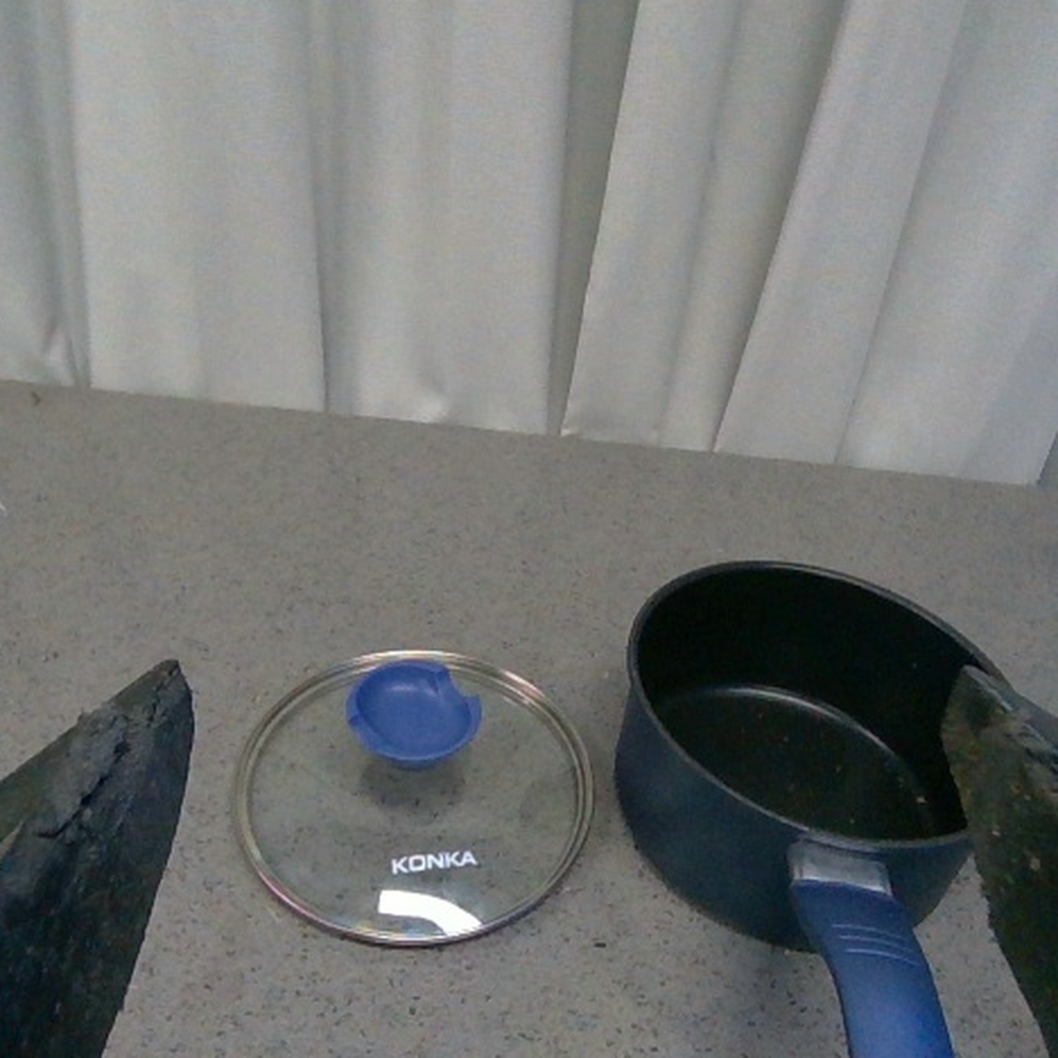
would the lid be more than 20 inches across no
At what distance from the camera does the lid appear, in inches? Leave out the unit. 16.5
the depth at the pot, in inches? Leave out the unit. 13.0
